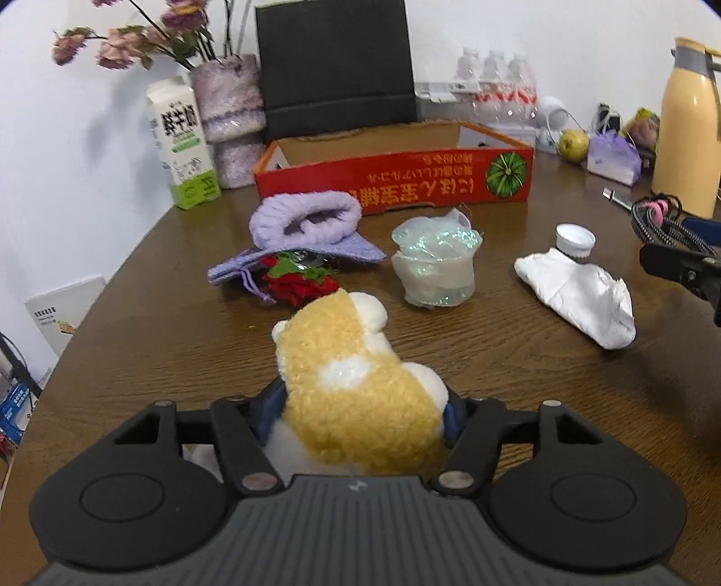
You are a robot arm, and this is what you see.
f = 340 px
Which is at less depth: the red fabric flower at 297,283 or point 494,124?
That's the red fabric flower at 297,283.
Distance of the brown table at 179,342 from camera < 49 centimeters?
yep
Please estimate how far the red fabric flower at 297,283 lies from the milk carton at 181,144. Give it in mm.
It comes to 415 millimeters.
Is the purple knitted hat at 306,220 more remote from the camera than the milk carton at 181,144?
nope
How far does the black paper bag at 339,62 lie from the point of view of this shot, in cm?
About 45.5 centimeters.
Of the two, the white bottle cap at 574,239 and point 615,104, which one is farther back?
I'd go with point 615,104.
